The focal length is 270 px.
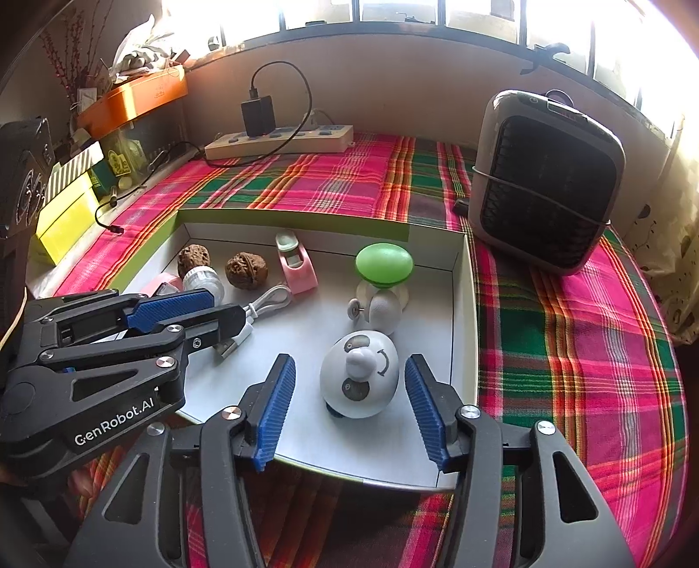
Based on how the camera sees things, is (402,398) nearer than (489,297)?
Yes

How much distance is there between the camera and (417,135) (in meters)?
0.403

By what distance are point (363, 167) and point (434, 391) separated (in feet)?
0.982

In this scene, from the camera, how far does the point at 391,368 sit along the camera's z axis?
4.68 inches

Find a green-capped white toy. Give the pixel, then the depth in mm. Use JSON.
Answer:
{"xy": [382, 271], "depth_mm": 145}

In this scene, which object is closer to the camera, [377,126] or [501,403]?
[501,403]

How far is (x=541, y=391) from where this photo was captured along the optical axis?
12.2cm

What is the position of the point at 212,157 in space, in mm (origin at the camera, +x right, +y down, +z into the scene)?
(-238, -240, 389)

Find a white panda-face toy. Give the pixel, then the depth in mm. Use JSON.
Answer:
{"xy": [361, 374], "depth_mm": 116}

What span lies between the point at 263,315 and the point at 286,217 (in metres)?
0.072

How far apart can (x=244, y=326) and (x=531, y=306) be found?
197 millimetres

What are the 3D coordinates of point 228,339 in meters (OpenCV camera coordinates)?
(-0.072, 0.028, 0.149)

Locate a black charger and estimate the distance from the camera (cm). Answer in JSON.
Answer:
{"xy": [257, 116], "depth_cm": 34.9}

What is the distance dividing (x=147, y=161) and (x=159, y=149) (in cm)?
4.2

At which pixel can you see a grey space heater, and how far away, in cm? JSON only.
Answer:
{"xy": [546, 184], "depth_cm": 13.6}

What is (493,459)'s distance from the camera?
0.174 ft

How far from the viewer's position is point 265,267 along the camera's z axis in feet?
0.568

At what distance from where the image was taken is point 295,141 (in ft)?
1.147

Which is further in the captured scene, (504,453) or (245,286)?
(245,286)

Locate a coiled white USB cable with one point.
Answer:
(262,306)

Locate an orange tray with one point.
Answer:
(131, 101)

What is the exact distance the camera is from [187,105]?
1.343 feet

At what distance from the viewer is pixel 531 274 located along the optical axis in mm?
183
